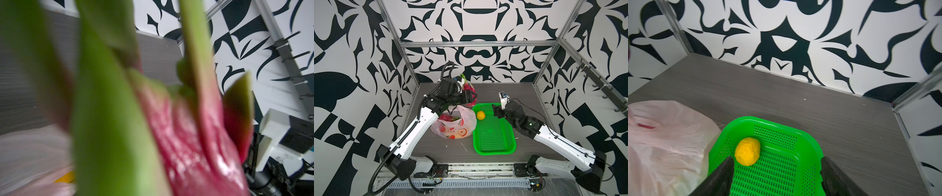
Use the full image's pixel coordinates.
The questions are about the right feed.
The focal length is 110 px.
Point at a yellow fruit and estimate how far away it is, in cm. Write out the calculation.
Position in the image: (747, 151)
Endpoints: (735, 148), (759, 154)
Apparent size = √((759 - 735)² + (154 - 148)²) = 25 px
Physical size ≈ 6.6 cm
Depth = focal length × physical size / apparent size = 110 × 6.6 / 25 = 29.0 cm
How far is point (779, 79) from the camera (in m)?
0.578
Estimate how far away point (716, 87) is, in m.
0.515
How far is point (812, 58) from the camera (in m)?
0.522
